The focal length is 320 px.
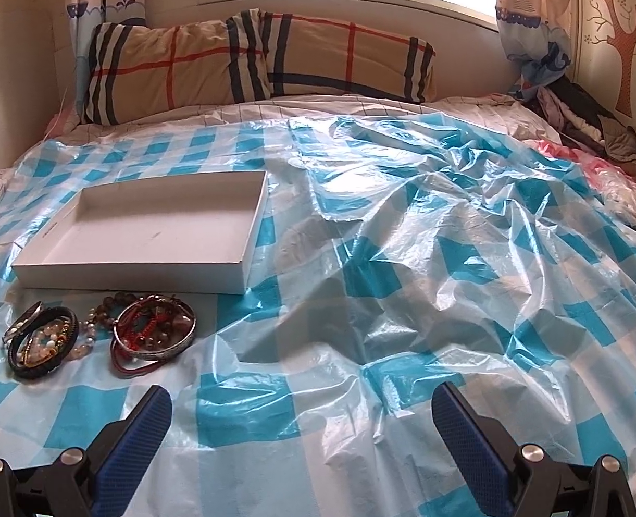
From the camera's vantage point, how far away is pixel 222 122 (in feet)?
2.538

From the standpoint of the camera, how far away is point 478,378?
168 millimetres

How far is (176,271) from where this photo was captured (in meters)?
0.253

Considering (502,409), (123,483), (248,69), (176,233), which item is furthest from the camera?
(248,69)

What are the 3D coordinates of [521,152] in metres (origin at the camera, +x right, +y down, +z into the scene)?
(0.369, -0.205, 0.478)

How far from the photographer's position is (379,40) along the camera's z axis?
35.28 inches

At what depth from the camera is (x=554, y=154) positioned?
26.47 inches

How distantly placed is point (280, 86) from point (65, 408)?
1.011 metres

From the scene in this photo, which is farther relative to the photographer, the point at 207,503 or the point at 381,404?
the point at 381,404

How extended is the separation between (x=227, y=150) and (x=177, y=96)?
1.510ft

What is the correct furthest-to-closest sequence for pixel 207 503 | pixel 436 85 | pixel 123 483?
pixel 436 85
pixel 207 503
pixel 123 483

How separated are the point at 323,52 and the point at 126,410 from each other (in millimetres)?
1063

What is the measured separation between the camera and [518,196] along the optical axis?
15.23 inches

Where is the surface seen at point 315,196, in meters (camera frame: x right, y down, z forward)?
(-0.002, -0.069, 0.351)

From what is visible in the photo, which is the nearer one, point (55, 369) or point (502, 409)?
point (502, 409)

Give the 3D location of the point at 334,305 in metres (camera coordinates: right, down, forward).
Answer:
(0.012, 0.034, 0.234)

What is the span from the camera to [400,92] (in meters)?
0.960

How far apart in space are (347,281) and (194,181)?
26.4 centimetres

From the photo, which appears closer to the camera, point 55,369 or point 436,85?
point 55,369

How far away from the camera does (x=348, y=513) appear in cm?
11.1

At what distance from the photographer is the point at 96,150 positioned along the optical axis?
663 millimetres

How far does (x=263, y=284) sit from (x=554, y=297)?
26.4 cm

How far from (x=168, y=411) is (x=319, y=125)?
2.327ft
